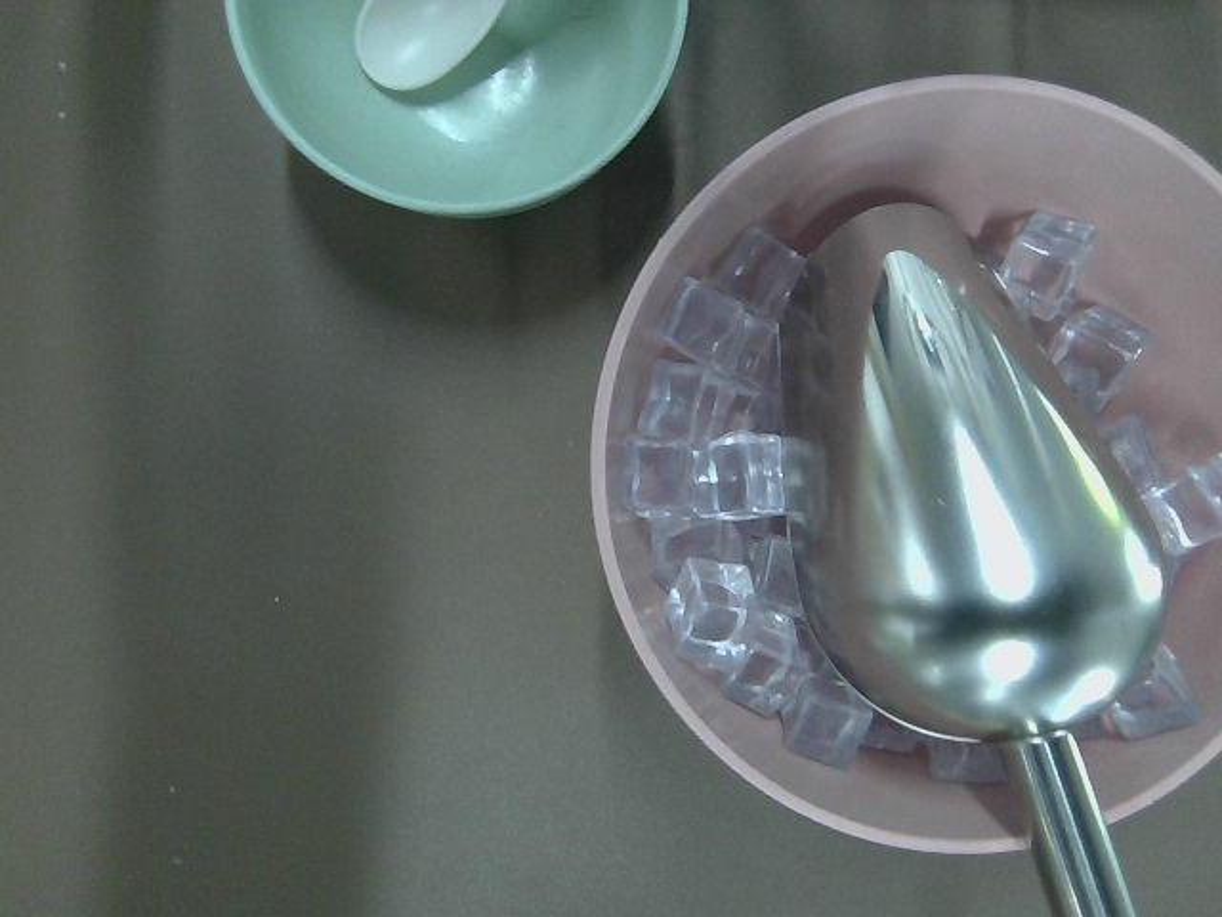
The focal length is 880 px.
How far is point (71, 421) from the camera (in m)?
0.31
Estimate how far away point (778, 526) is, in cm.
26.3
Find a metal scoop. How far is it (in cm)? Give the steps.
Location: (978, 554)
Edge pixels: (831, 660), (1128, 486)
Size in the image = √((1128 − 831)² + (660 − 486)²) = 344 px
Physical size ≈ 8.9 cm
Distance = focal length × physical size / size in the image = 880 × 8.9 / 344 = 22.8 cm
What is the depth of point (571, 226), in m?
0.32
